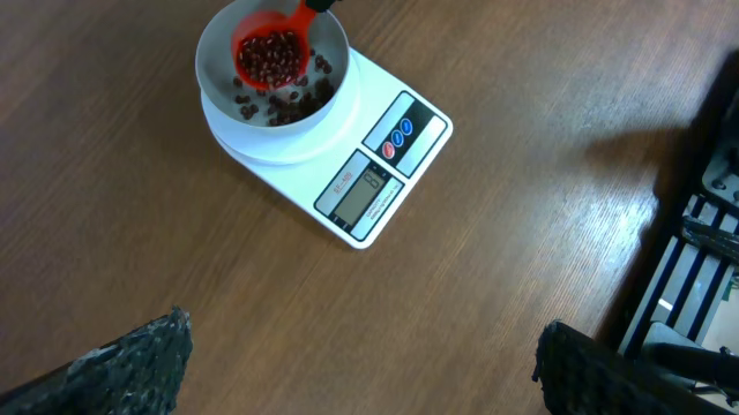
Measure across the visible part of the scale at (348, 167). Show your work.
Physical size ≈ 15.1 cm
Edge pixels: (273, 187), (367, 60)
Size in the image = sqrt((367 - 273)^2 + (187 - 60)^2) = 158 px
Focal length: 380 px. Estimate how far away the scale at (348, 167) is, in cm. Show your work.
Distance = focal length * physical size / size in the image = 380 * 15.1 / 158 = 36.3 cm
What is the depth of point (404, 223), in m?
0.353
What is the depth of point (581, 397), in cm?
8.2
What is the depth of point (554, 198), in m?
0.361
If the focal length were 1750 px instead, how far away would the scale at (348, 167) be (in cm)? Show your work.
Distance = focal length * physical size / size in the image = 1750 * 15.1 / 158 = 167.2 cm
